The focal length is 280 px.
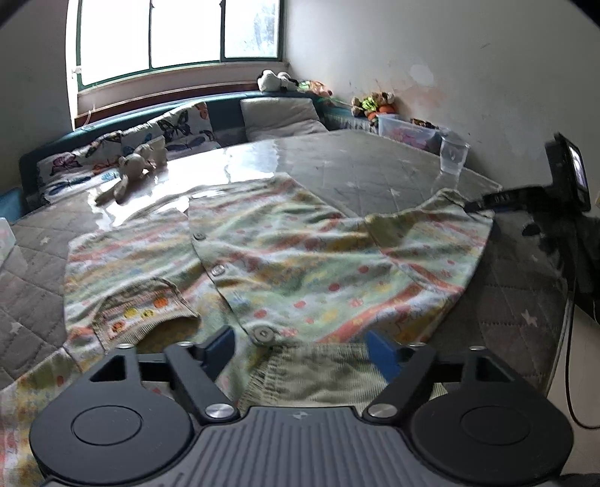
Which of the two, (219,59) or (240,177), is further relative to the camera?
(219,59)

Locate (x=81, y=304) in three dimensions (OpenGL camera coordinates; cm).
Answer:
(-20.2, -3.8, -19.5)

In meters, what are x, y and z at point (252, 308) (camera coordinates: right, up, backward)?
(-0.037, -0.034, -0.204)

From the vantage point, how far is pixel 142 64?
1.68 metres

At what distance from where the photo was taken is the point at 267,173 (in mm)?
456

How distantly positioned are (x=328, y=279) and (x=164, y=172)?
0.42 meters

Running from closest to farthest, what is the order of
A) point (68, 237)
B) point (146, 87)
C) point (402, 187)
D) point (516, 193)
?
point (516, 193) → point (68, 237) → point (402, 187) → point (146, 87)

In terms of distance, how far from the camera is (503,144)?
3.971 ft

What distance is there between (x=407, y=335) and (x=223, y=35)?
2944 millimetres

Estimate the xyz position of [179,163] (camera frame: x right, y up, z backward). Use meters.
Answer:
(-0.256, 0.206, -0.514)

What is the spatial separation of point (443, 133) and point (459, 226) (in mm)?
1420

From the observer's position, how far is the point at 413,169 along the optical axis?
51.7 centimetres

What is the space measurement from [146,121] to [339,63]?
5.297 feet

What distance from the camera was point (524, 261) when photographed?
280 millimetres

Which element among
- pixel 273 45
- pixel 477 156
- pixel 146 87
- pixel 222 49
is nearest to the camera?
pixel 477 156

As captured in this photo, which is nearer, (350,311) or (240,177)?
(350,311)

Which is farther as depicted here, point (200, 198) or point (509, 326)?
point (200, 198)

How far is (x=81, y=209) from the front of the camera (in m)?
0.36

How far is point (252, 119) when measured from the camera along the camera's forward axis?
172.3 cm

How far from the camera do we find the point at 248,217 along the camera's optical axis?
0.33m

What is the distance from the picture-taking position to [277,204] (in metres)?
0.37

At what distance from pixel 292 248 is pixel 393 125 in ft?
5.28

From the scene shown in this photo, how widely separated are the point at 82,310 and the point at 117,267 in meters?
0.07
